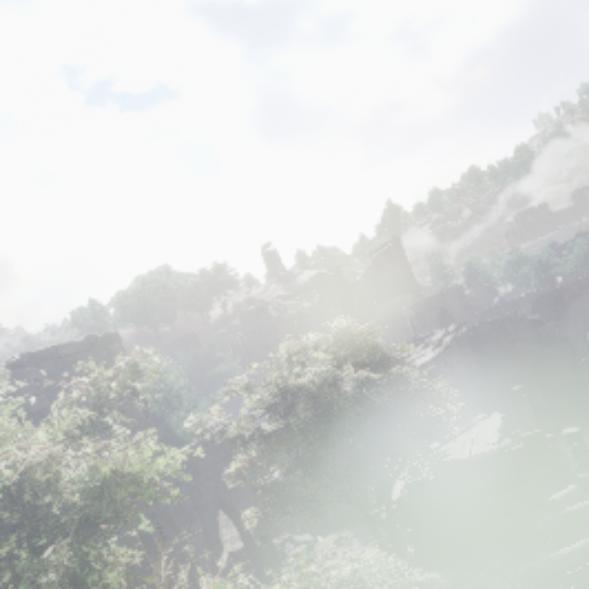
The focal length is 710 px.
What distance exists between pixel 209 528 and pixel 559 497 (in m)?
14.2

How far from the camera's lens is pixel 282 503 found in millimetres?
17605

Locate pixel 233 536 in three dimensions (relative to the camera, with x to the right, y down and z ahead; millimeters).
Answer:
(-3126, 13493, 38483)

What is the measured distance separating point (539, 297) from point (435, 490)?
2935 cm

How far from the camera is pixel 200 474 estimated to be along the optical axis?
2594cm

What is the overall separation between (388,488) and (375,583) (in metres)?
14.5

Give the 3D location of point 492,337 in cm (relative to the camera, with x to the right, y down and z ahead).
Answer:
(1121, 258, 3829)

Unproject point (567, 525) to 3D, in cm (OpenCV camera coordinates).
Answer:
(597, 507, 1432)

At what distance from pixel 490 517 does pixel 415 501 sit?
2.28 metres

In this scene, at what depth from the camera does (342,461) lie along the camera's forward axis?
1799 centimetres

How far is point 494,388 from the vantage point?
3809 centimetres

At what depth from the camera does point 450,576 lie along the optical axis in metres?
18.1

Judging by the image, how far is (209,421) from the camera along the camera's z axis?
21.2 meters

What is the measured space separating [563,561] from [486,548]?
23.4ft

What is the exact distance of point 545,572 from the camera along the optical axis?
40.9ft

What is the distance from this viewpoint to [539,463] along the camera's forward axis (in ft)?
60.6

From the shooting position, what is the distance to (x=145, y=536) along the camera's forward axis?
2112 cm
